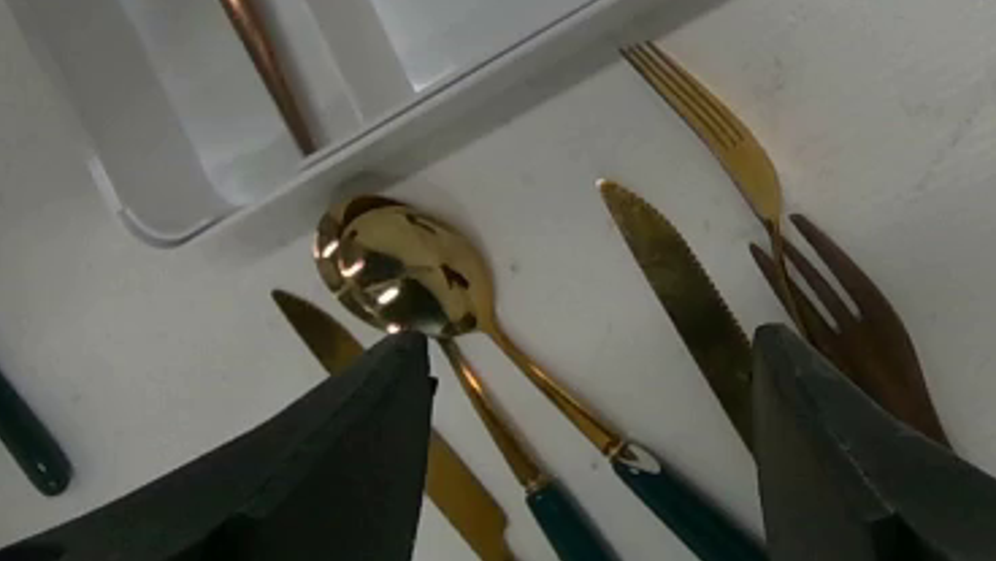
Prompt: As a shutter curtain closes across the frame starting from the right, which is hidden last, the gold spoon near (x=396, y=264) or the serrated gold knife near (x=710, y=331)?
Response: the gold spoon

Prompt: If the serrated gold knife near (x=710, y=331) is handed over to where the gold spoon near (x=396, y=264) sits, which way does it travel in the image, left or right?
Response: left

